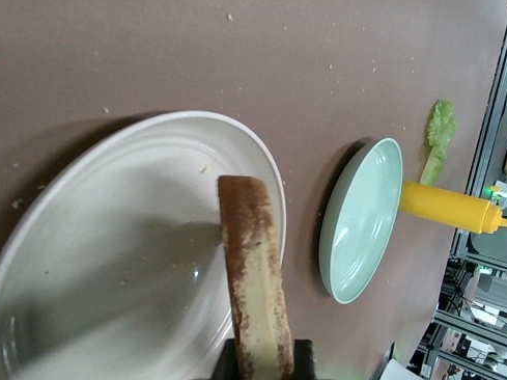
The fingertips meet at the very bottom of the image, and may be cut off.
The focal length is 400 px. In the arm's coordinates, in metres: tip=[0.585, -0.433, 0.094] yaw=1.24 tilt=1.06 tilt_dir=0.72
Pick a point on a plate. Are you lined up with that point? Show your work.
Plate: pixel (106, 303)
Spot straight below the gripper: (119, 281)
Offset right in the image ≈ -0.010 m
Offset up in the image ≈ -0.008 m
Image right, in the arm's axes = (cos(yaw), sin(yaw)) = (cos(1.24), sin(1.24)) = (0.325, 0.946)
Image up, in the arm's axes = (-sin(yaw), cos(yaw)) = (-0.946, 0.325)
Move = offset right × image right + offset up × image up = -0.010 × (0.325, 0.946) + (-0.008) × (-0.946, 0.325) = (0.004, -0.012) m
Goal = tip + move = (0.585, -0.433) + (0.004, -0.012) = (0.589, -0.445) m
Distance to move = √(0.004² + (-0.012)²) = 0.013 m
Lined up (within 0.02 m)? 0.013 < 0.02, so yes
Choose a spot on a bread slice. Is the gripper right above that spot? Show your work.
Bread slice: pixel (264, 345)
Spot straight below the gripper: (119, 281)
Offset right in the image ≈ -0.009 m, after correcting for the viewing angle (in raw pixels, the point is right of the landing spot)
Offset up in the image ≈ 0.022 m, after correcting for the viewing angle (in raw pixels, the point is below the landing spot)
Image right, in the arm's axes = (cos(yaw), sin(yaw)) = (cos(1.24), sin(1.24)) = (0.325, 0.946)
Image up, in the arm's axes = (-sin(yaw), cos(yaw)) = (-0.946, 0.325)
Move = offset right × image right + offset up × image up = -0.009 × (0.325, 0.946) + 0.022 × (-0.946, 0.325) = (-0.024, -0.001) m
Goal = tip + move = (0.585, -0.433) + (-0.024, -0.001) = (0.561, -0.434) m
Distance to move = √((-0.024)² + (-0.001)²) = 0.024 m
Lined up (within 0.02 m)? 0.024 ≥ 0.02, so no
